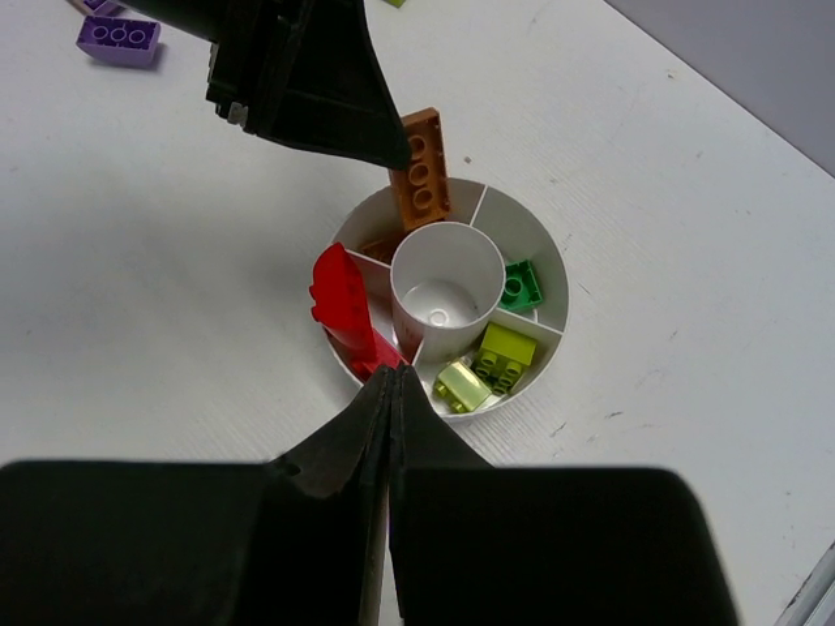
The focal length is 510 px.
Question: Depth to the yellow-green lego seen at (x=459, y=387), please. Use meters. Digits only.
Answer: 0.317

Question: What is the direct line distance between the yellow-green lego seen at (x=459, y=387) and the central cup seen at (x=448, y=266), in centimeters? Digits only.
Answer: 7.9

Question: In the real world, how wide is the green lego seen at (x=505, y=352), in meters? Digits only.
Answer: 0.029

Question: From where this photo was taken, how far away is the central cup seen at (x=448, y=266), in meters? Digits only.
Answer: 0.335

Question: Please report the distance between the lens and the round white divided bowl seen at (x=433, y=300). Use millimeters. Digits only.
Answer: 366

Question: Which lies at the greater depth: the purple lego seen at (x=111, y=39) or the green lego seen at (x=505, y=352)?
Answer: purple lego

